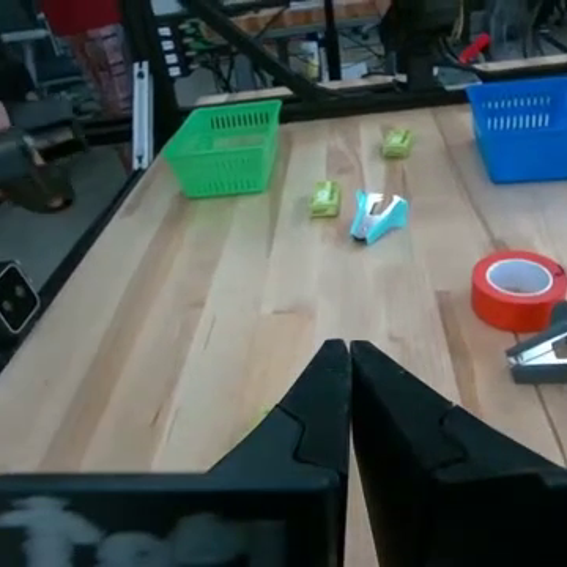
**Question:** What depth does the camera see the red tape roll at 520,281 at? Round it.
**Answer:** Close to 35 cm.

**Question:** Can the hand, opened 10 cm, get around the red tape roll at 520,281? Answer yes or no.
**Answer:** yes

